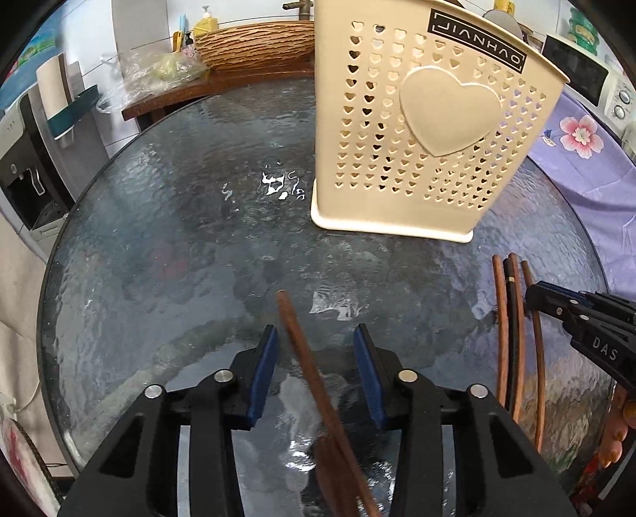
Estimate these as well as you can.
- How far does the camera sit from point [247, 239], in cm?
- 16.8 centimeters.
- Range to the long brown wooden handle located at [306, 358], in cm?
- 12.5 centimeters.
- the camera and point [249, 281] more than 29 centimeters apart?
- No.
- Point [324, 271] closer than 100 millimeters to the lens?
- No.
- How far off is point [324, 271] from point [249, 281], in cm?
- 4.8 centimeters.
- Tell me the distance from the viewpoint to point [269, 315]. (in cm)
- 13.9 centimeters.
